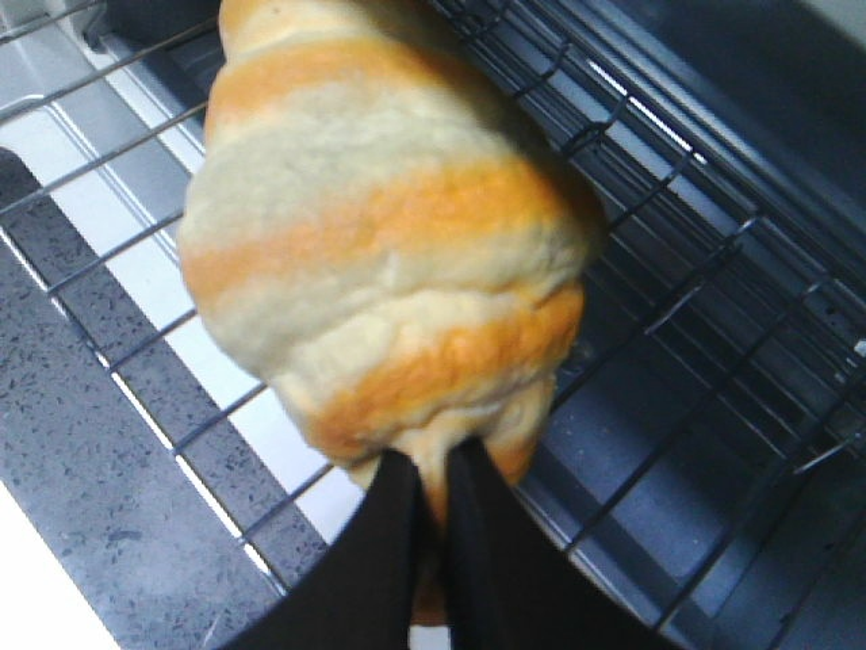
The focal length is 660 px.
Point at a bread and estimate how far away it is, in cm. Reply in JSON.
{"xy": [386, 237], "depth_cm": 10.9}
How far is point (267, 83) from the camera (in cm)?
12.3
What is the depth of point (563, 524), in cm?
19.5
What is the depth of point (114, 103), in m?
0.215
